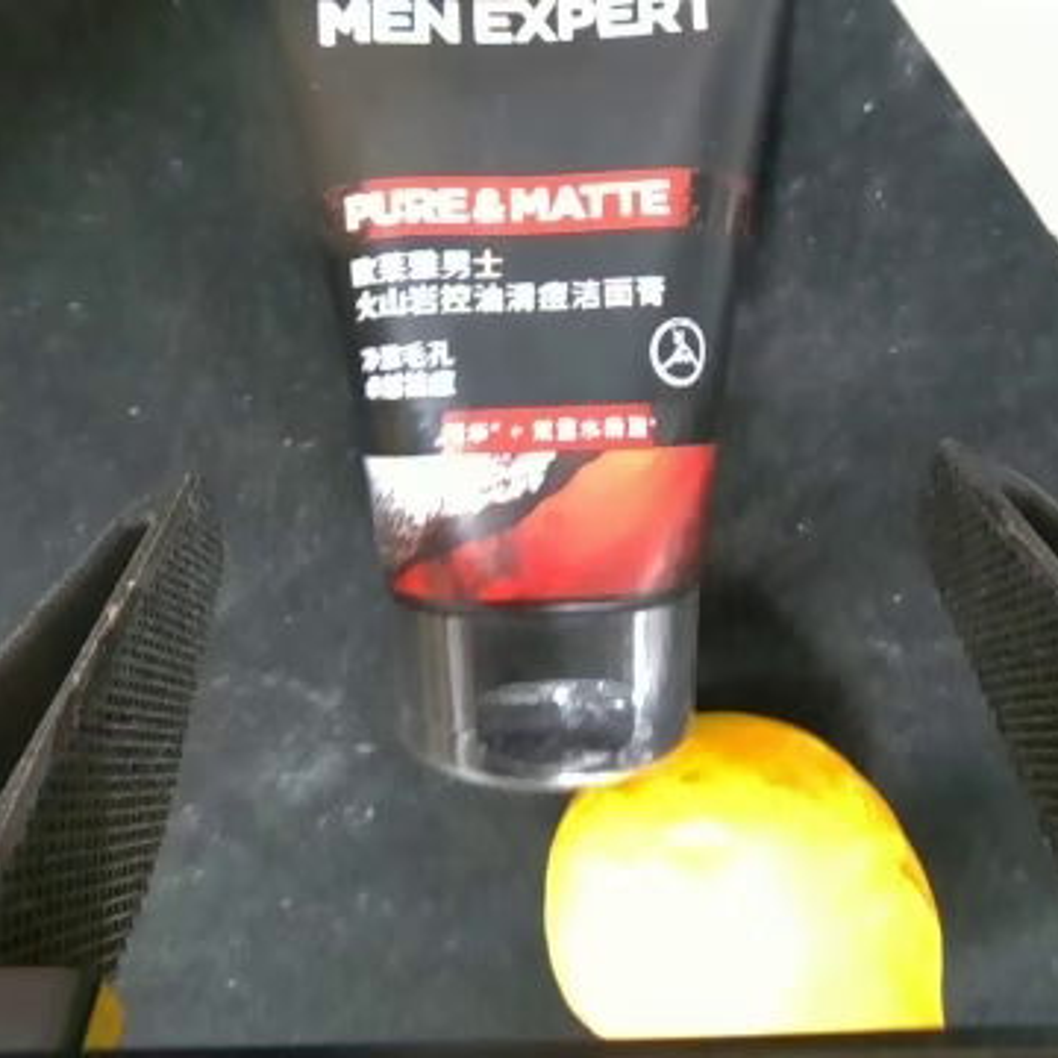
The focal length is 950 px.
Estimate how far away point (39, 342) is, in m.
0.159
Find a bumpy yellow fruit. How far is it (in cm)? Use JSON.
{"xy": [742, 924], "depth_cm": 14.8}
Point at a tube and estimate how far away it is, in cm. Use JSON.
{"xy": [533, 127], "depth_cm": 12.8}
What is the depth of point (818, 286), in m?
0.156
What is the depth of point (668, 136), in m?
0.128
